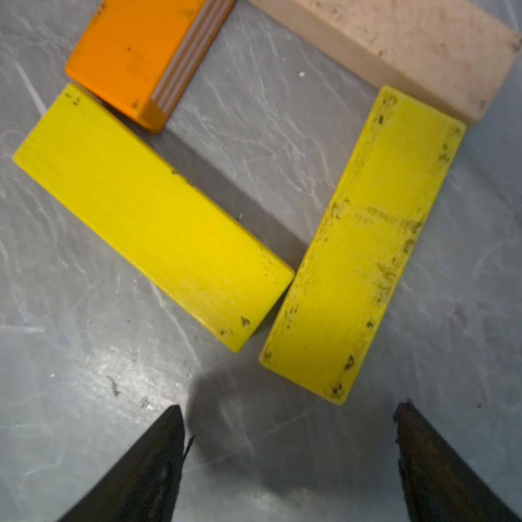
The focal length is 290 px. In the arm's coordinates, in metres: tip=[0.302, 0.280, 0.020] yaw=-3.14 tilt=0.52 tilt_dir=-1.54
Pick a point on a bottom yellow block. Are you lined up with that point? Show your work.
Bottom yellow block: pixel (149, 217)
Spot straight below the gripper: (293, 412)
Error right in the picture ≈ -0.045 m
Error up in the picture ≈ 0.060 m
Picture right, in the arm's axes = (cos(yaw), sin(yaw)) = (cos(-3.14), sin(-3.14)) = (-1.000, -0.002)
Picture up, in the arm's axes = (-sin(yaw), cos(yaw)) = (0.002, -1.000)
Move = error right * picture right + error up * picture up = -0.045 * (-1.000, -0.002) + 0.060 * (0.002, -1.000) = (0.045, -0.060) m
Goal = tip + move = (0.302, 0.280) + (0.045, -0.060) = (0.347, 0.220) m
Length of the move = sqrt(0.045^2 + (-0.060)^2) = 0.075 m
Lined up (within 0.02 m)? 0.075 >= 0.02, so no
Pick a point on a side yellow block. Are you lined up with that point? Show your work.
Side yellow block: pixel (363, 244)
Spot straight below the gripper: (293, 412)
Error right in the picture ≈ 0.020 m
Error up in the picture ≈ 0.054 m
Picture right, in the arm's axes = (cos(yaw), sin(yaw)) = (cos(-3.14), sin(-3.14)) = (-1.000, -0.002)
Picture up, in the arm's axes = (-sin(yaw), cos(yaw)) = (0.002, -1.000)
Move = error right * picture right + error up * picture up = 0.020 * (-1.000, -0.002) + 0.054 * (0.002, -1.000) = (-0.020, -0.054) m
Goal = tip + move = (0.302, 0.280) + (-0.020, -0.054) = (0.282, 0.226) m
Length of the move = sqrt((-0.020)^2 + (-0.054)^2) = 0.058 m
Lined up (within 0.02 m)? 0.058 >= 0.02, so no
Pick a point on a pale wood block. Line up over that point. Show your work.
Pale wood block: pixel (403, 49)
Spot straight below the gripper: (293, 412)
Error right in the picture ≈ 0.032 m
Error up in the picture ≈ 0.110 m
Picture right, in the arm's axes = (cos(yaw), sin(yaw)) = (cos(-3.14), sin(-3.14)) = (-1.000, -0.002)
Picture up, in the arm's axes = (-sin(yaw), cos(yaw)) = (0.002, -1.000)
Move = error right * picture right + error up * picture up = 0.032 * (-1.000, -0.002) + 0.110 * (0.002, -1.000) = (-0.032, -0.110) m
Goal = tip + move = (0.302, 0.280) + (-0.032, -0.110) = (0.270, 0.170) m
Length of the move = sqrt((-0.032)^2 + (-0.110)^2) = 0.115 m
Lined up before the move (within 0.02 m)? 0.115 >= 0.02, so no
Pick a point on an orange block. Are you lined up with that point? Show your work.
Orange block: pixel (135, 58)
Spot straight below the gripper: (293, 412)
Error right in the picture ≈ -0.050 m
Error up in the picture ≈ 0.107 m
Picture right, in the arm's axes = (cos(yaw), sin(yaw)) = (cos(-3.14), sin(-3.14)) = (-1.000, -0.002)
Picture up, in the arm's axes = (-sin(yaw), cos(yaw)) = (0.002, -1.000)
Move = error right * picture right + error up * picture up = -0.050 * (-1.000, -0.002) + 0.107 * (0.002, -1.000) = (0.050, -0.107) m
Goal = tip + move = (0.302, 0.280) + (0.050, -0.107) = (0.352, 0.173) m
Length of the move = sqrt(0.050^2 + (-0.107)^2) = 0.118 m
Lined up (within 0.02 m)? 0.118 >= 0.02, so no
